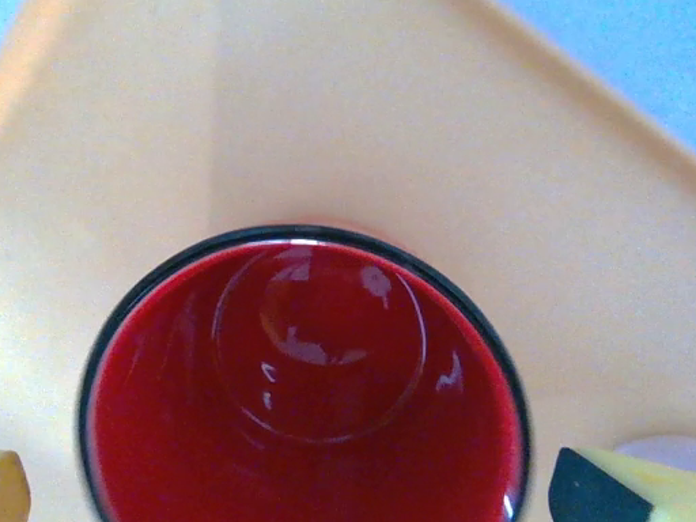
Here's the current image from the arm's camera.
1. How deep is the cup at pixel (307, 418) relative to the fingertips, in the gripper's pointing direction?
0.07 meters more.
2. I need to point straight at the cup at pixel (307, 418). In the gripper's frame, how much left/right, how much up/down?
You'd move 0.01 meters to the right and 0.05 meters down.
